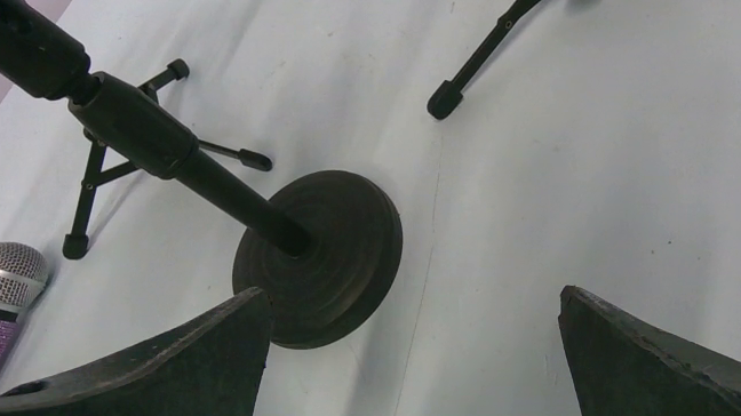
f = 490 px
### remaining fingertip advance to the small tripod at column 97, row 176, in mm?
About 194 mm along the axis.

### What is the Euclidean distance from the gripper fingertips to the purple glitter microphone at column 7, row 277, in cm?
Approximately 38.1 cm.

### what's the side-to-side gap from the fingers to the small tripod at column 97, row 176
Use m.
Estimate: 0.245 m to the left.

